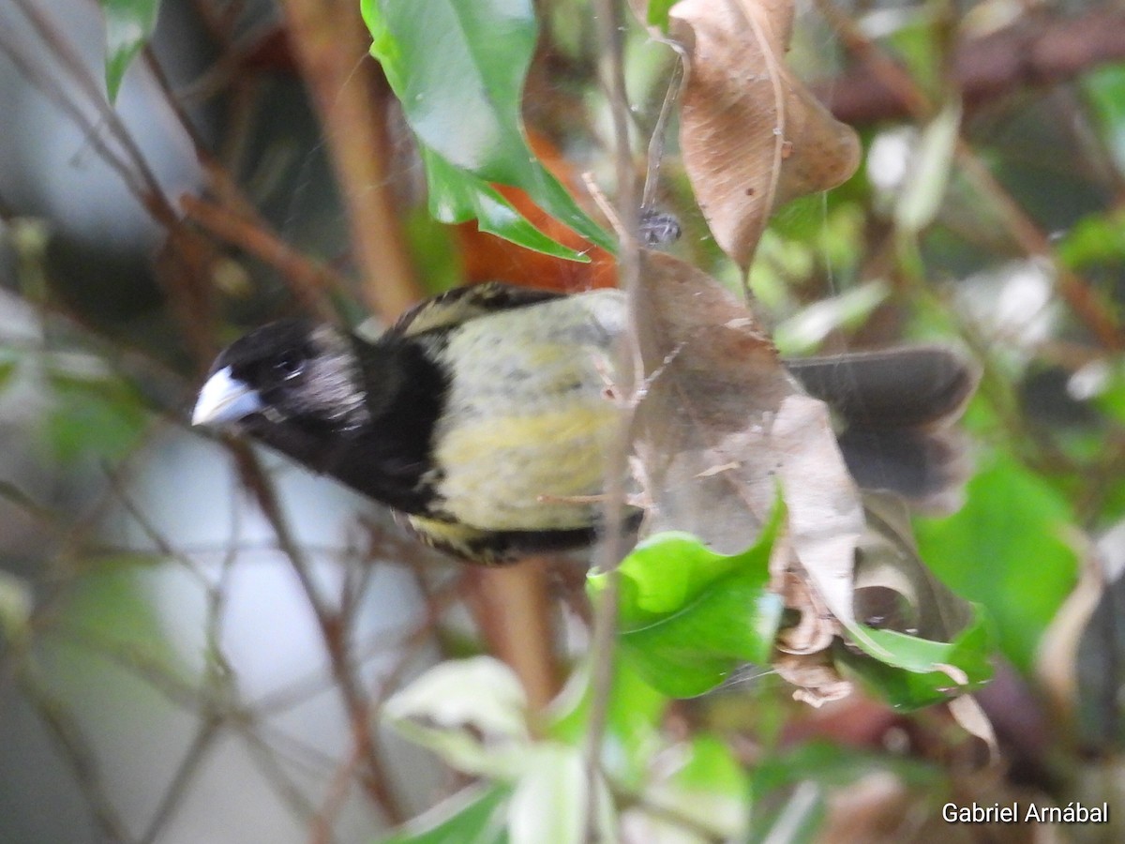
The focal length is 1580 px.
The point at column 727, row 339 sits 163 mm from the camera.
From the viewpoint, the green leaf at column 1007, row 552 is farther than the bird at column 529, row 412 by approximately 61 mm.
Checking the point at column 877, row 396 against the point at column 200, row 490, the farther from the camera turns out to be the point at column 200, row 490.
